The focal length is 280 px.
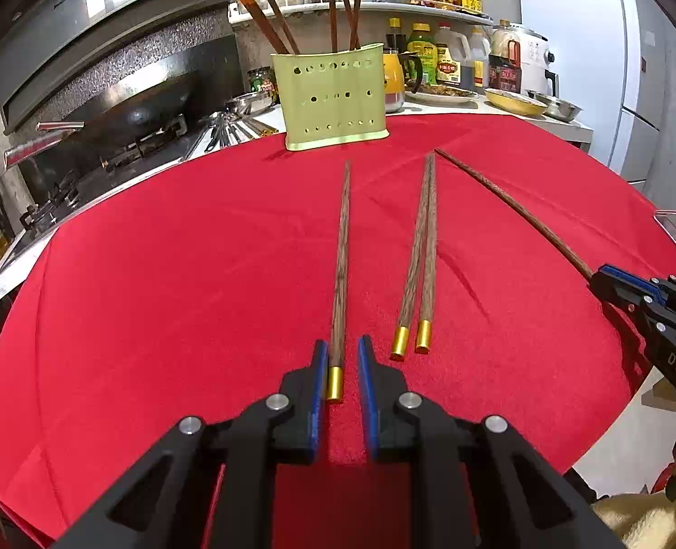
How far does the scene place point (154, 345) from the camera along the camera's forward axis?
14.3 cm

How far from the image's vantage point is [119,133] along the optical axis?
38.2 cm

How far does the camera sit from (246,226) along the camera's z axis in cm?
21.9

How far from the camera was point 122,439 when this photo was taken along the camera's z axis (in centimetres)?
9.8

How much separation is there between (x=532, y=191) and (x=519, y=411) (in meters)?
0.229

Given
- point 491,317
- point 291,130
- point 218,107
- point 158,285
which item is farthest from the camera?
point 218,107

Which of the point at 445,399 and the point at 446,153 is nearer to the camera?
the point at 445,399

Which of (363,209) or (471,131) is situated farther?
(471,131)

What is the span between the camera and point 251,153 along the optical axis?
35.4 centimetres

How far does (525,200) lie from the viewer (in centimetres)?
21.5

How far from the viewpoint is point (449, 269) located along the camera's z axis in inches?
6.44

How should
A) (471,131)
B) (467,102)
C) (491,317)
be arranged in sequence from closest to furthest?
(491,317), (471,131), (467,102)

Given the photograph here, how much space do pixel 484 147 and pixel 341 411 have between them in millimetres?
361

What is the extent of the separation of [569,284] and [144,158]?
70.4 cm

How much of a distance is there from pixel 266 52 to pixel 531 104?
0.722 m

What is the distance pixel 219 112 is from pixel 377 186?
1.994ft

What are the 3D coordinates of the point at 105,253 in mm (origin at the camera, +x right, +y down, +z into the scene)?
(-254, -25, 228)

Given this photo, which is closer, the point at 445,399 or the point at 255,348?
the point at 445,399

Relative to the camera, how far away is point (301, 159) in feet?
1.014

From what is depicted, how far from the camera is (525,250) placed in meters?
0.169

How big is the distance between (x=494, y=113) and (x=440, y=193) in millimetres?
482

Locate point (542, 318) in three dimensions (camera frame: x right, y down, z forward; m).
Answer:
(0.118, 0.025, 0.129)

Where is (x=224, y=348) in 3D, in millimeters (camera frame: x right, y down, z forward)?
(-61, 40, 139)
